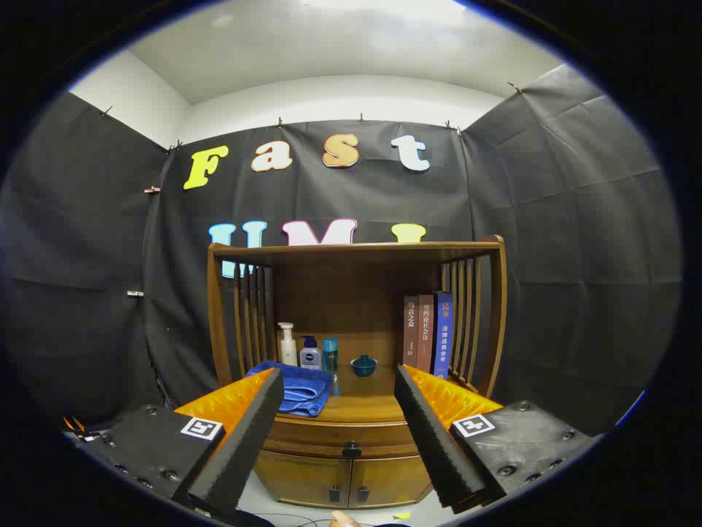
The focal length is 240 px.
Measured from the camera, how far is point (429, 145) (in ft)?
4.311

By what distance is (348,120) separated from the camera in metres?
1.377

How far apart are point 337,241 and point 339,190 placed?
13.21 inches

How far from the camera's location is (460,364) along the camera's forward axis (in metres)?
0.514

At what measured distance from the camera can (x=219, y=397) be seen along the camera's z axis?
0.287 feet

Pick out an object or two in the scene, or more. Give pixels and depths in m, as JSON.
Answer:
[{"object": "small teal lidded bowl", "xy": [365, 365], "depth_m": 0.597}, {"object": "small dark knob", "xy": [351, 448], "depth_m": 0.318}, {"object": "wooden cabinet", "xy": [355, 307], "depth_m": 0.737}, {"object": "folded blue towel", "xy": [300, 388], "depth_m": 0.421}, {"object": "blue-capped bottle", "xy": [311, 353], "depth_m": 0.616}, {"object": "countertop", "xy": [362, 408], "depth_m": 0.421}]

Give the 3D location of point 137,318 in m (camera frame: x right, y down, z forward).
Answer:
(-1.143, 0.327, 0.870)

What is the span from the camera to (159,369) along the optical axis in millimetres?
885

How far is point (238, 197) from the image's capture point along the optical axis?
1207 mm

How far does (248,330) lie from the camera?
0.539 metres

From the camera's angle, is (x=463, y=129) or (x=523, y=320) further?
(x=463, y=129)

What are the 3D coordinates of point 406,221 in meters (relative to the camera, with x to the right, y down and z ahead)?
(0.286, -0.250, 1.201)

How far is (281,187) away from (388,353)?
109.8 cm

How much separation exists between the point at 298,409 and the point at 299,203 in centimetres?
110.2

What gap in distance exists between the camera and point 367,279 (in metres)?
0.746

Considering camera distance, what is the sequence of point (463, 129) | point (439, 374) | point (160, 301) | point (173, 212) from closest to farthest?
1. point (439, 374)
2. point (160, 301)
3. point (173, 212)
4. point (463, 129)

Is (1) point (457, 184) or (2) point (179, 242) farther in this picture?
(1) point (457, 184)

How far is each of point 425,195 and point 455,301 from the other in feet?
2.772
